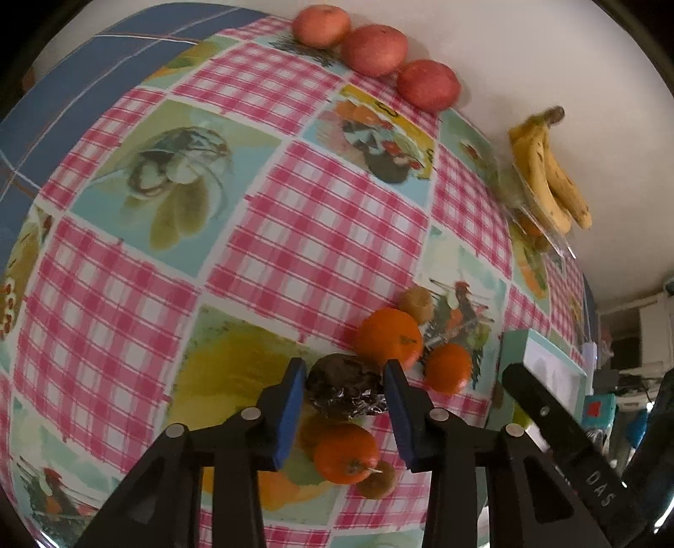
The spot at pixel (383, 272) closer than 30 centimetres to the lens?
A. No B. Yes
B. Yes
